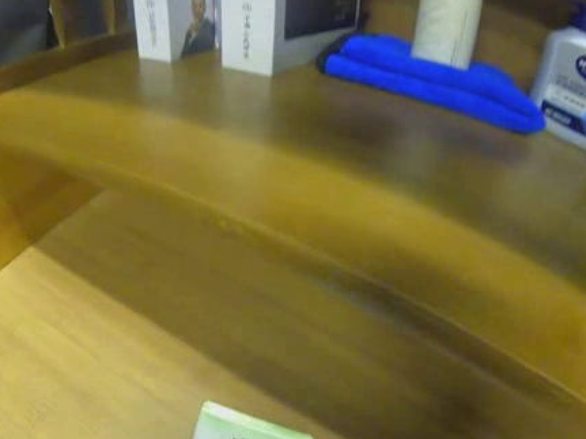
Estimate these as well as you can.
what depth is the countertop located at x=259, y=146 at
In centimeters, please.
It's roughly 17.7 cm from the lens.

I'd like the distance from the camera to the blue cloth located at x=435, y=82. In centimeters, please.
The depth is 24.9 cm.

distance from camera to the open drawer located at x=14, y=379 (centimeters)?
18.6 cm, roughly.

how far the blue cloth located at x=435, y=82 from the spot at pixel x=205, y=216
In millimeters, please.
Estimated: 186 mm.

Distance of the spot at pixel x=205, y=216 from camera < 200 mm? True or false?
True.

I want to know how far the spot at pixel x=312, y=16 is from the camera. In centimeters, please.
It's about 26.4 cm away.

